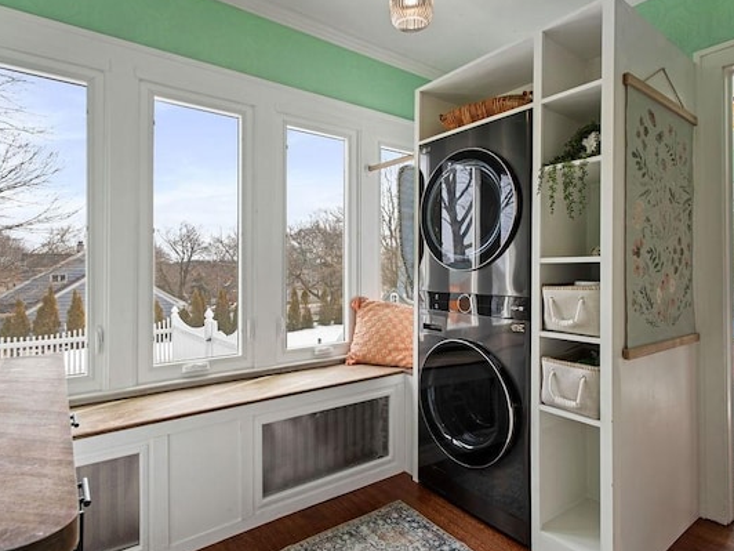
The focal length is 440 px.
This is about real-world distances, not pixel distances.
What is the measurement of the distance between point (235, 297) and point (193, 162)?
0.76 meters

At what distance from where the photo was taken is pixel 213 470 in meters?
2.01

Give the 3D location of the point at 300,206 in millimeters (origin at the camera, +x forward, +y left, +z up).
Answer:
(2742, 412, 425)

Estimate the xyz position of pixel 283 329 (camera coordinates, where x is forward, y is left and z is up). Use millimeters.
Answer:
(2652, 497, -321)

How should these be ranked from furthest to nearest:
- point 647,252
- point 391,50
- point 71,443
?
point 391,50 > point 647,252 > point 71,443

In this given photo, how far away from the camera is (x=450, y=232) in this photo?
229cm

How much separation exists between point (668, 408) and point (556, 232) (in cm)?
92

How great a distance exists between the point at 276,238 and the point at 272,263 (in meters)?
0.15

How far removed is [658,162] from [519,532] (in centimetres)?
173

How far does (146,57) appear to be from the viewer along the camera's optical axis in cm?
219

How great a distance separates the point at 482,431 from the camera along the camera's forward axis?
7.15ft

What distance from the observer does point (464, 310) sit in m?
2.22

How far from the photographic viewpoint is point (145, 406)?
2011 mm

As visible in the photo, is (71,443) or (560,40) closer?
(71,443)

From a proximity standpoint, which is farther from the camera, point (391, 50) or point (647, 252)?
point (391, 50)

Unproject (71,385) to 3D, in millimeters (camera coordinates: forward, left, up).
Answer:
(2020, 1341, -501)

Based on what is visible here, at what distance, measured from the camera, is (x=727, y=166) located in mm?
2100

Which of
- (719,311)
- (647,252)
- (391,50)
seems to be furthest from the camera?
(391,50)

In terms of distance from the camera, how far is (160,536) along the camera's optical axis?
1879 mm

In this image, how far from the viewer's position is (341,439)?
2518mm

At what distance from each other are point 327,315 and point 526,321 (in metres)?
1.33

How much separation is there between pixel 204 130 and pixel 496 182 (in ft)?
5.12
